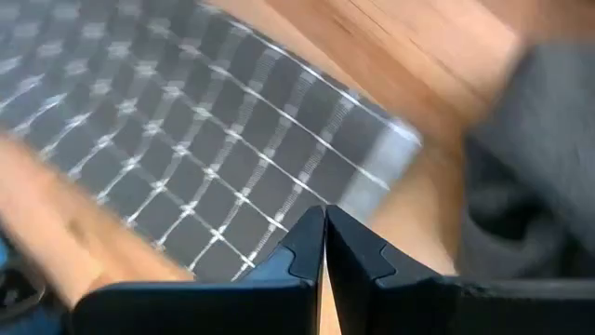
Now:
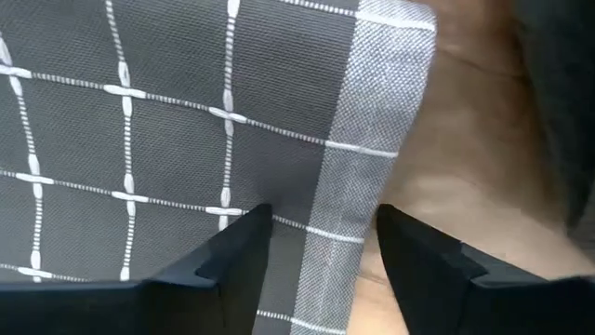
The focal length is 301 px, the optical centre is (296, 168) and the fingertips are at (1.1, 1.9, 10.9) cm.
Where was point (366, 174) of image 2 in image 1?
[371, 190]
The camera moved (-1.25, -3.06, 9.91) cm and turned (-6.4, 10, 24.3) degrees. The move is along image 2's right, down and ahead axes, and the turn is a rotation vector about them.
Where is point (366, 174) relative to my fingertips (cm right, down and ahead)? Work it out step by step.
In image 1: (371, 190)
Lens distortion: small
Corrected for the turn = (371, 190) rotated by (6.4, -10, -24.3) degrees = (314, 136)
Shift in x = 314 - 366 = -52 px
Pixels from centre = 314 - 296 = 18 px
Depth = (focal length * move right - pixels from centre * move ahead) / shift = (301 * (-1.25) - 18 * 9.91) / (-52) = (-376.25 - 178.38) / (-52) = -554.63 / (-52) = 10.7 cm
Right of the camera = (x - centre x) * depth / focal length = (366 - 296) * 10.7 / 301 = 2.5 cm
Down from the camera = (y - centre y) * depth / focal length = (174 - 168) * 10.7 / 301 = 0.2 cm
Offset = (right, down, depth) - fingertips = (2.5, 0.2, 10.7) - (1.1, 1.9, 10.9) = (1.4, -1.7, -0.2) cm
Is that point where the fingertips would close? maybe
